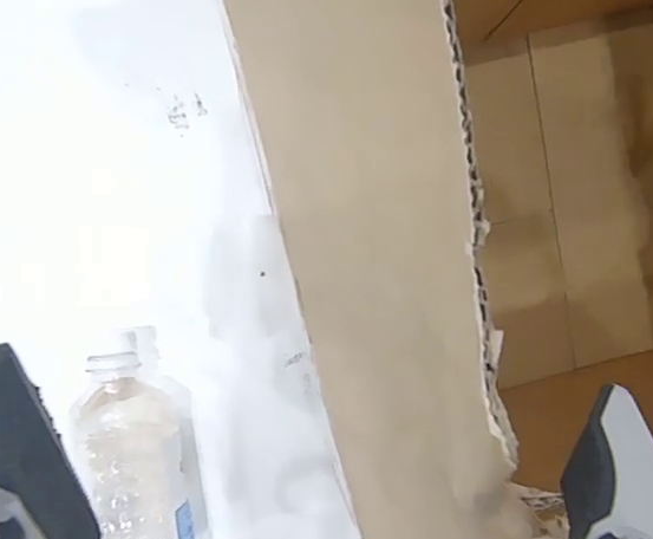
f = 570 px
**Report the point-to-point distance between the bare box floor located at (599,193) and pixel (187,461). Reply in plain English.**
A string stretched from the bare box floor located at (599,193) to pixel (187,461) would measure 332mm.

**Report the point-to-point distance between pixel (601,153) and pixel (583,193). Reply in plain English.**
A string stretched from pixel (601,153) to pixel (583,193) would measure 29mm.

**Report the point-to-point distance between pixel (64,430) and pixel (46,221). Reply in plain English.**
A string stretched from pixel (64,430) to pixel (46,221) would measure 134mm.

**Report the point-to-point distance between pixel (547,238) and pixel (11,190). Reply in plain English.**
A string stretched from pixel (547,238) to pixel (11,190) would measure 348mm.

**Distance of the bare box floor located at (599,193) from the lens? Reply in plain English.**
The range from the camera to the bare box floor located at (599,193) is 393mm.

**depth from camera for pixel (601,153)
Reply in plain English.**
The range from the camera to pixel (601,153) is 393mm.

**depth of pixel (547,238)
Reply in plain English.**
From where the picture was taken, pixel (547,238) is about 391mm away.

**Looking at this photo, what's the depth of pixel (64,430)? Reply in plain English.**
The depth of pixel (64,430) is 352mm.

